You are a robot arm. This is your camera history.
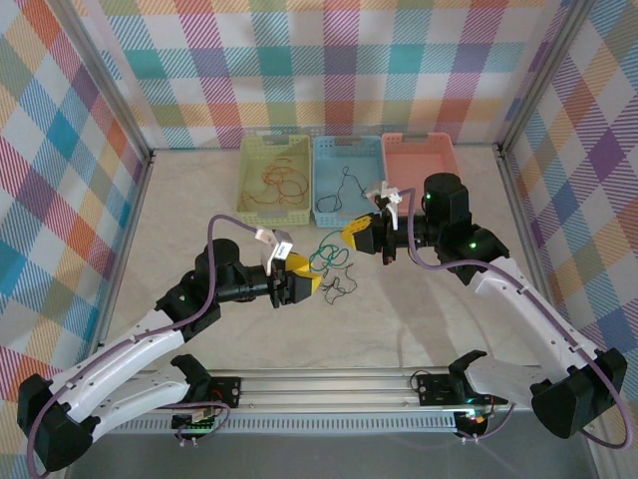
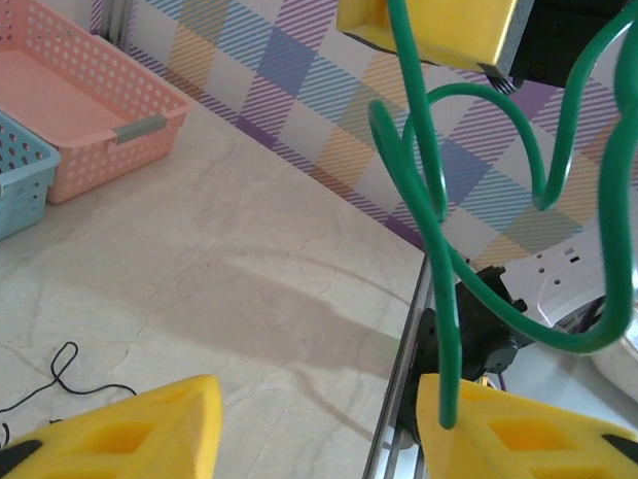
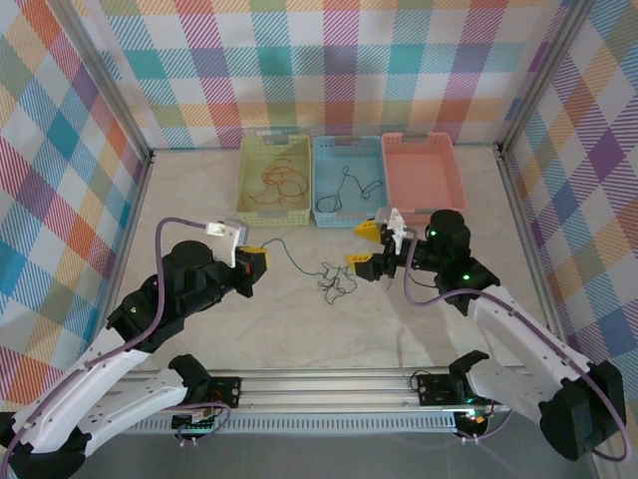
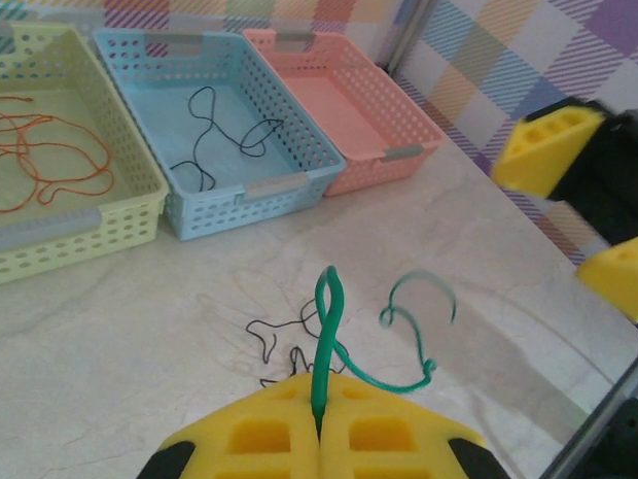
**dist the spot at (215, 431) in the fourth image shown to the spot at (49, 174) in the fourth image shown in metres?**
About 0.47 m

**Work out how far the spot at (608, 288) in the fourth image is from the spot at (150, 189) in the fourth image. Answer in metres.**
About 0.38 m

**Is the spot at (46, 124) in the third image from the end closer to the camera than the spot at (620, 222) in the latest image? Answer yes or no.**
No

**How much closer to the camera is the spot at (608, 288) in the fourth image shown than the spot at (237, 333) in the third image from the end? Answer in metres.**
0.23 m

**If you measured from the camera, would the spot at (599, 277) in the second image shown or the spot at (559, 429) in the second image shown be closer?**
The spot at (559, 429) in the second image shown

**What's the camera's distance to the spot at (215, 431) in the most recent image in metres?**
About 0.07 m

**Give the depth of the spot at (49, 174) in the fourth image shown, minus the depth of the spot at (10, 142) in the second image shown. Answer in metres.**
0.07 m

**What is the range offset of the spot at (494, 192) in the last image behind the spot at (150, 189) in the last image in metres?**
About 0.33 m

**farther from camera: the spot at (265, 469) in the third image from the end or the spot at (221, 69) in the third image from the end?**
The spot at (221, 69) in the third image from the end

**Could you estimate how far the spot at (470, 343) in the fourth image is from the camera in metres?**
About 0.49 m

